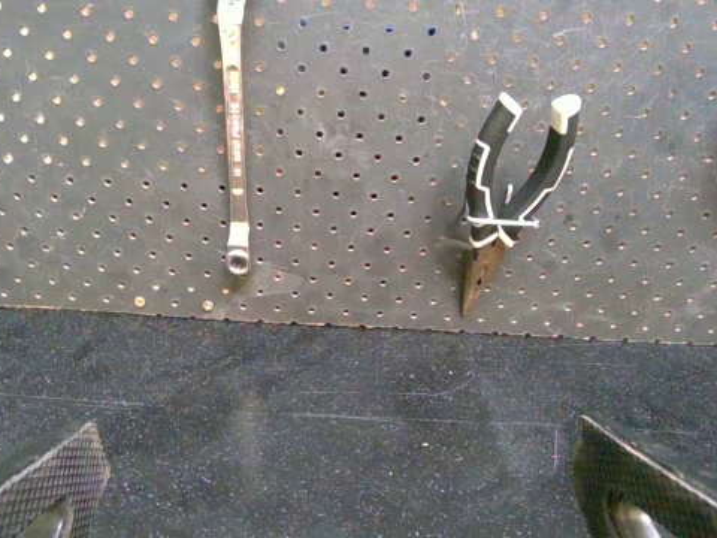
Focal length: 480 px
The silver wrench at (x=236, y=135) to the spot at pixel (x=151, y=85), how far? Answer in a sentence. -> My estimate is 6.4 centimeters.
Verify: the spot at pixel (x=381, y=241) has smaller depth from the camera than the silver wrench at (x=236, y=135). -> Nope
How far is the spot at pixel (x=590, y=499) from me, looking through this camera? Tell me briefly. -> Close to 9.0 centimeters.
Compare the depth of the spot at pixel (x=218, y=304) and the spot at pixel (x=657, y=493); which is closer to the camera? Tell me briefly. -> The spot at pixel (x=657, y=493), it seems.
